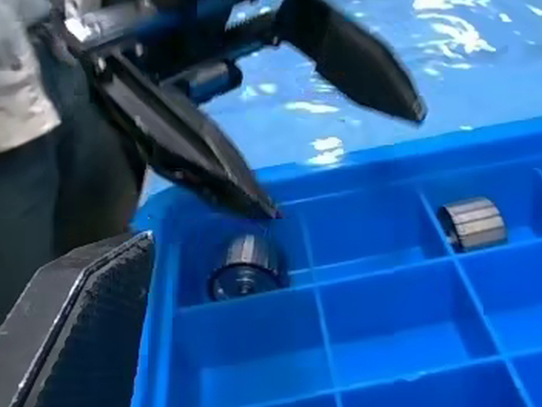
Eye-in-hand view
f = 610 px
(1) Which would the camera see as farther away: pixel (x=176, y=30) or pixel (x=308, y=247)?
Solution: pixel (x=308, y=247)
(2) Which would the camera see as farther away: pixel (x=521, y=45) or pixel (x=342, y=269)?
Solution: pixel (x=521, y=45)
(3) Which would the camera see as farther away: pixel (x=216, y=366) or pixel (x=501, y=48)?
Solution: pixel (x=501, y=48)
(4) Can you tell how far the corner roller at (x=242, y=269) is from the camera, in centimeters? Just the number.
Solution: 24.1
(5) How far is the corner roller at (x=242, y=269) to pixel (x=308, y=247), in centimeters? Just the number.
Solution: 3.8
